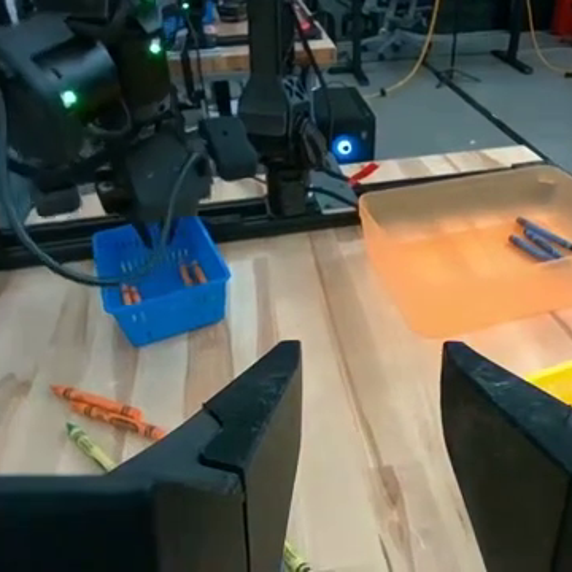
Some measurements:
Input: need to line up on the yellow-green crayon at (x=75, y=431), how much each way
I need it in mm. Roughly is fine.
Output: left 213 mm, down 196 mm
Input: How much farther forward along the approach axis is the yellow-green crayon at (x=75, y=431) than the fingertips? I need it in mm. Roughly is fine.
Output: 240 mm
